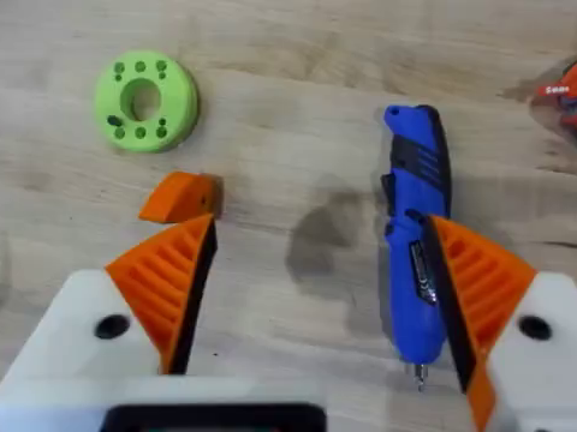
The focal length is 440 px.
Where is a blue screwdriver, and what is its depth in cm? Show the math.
Position in the image: (417, 180)
Opposite edges: (415, 107), (415, 381)
Span in the image = 381 - 107 = 274 px
Real span ≈ 21.8 cm
Depth = focal length * real span / span in the image = 440 * 21.8 / 274 = 35.0 cm
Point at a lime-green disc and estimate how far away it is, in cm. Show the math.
Position in the image: (142, 67)
Opposite edges: (95, 102), (197, 102)
Span in the image = 197 - 95 = 102 px
Real span ≈ 8.9 cm
Depth = focal length * real span / span in the image = 440 * 8.9 / 102 = 38.4 cm
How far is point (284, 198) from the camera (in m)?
0.39
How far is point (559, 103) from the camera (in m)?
0.36
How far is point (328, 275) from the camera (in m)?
0.38
